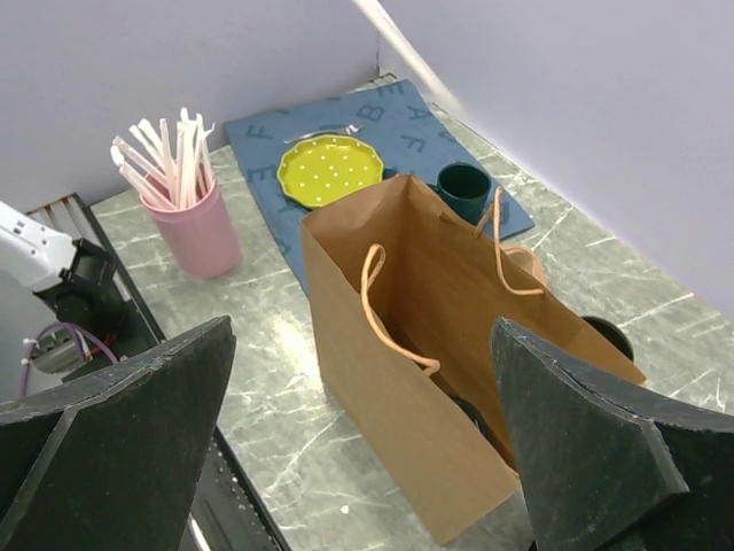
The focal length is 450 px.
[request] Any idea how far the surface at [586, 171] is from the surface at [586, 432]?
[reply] Roughly 800 millimeters
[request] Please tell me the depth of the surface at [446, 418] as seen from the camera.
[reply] Roughly 313 millimeters
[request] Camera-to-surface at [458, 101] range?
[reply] Roughly 953 millimeters
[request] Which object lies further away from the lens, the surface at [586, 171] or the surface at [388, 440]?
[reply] The surface at [586, 171]
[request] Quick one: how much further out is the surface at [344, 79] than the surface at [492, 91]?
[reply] Roughly 193 millimeters
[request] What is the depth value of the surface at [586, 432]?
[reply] Roughly 82 millimeters
